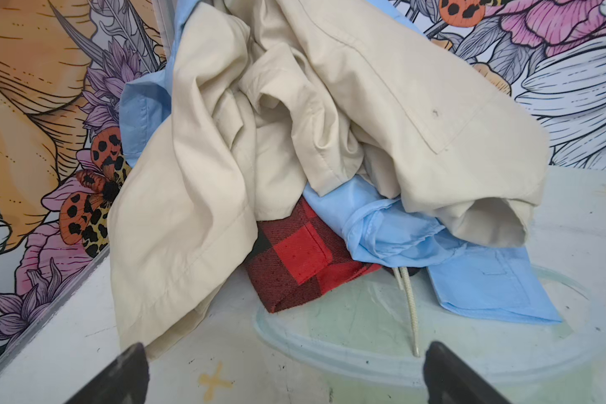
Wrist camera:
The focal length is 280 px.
Please estimate the fingertips' distance from the cloth at column 298, row 262. (Unit: cm)
=> Close to 11.4 centimetres.
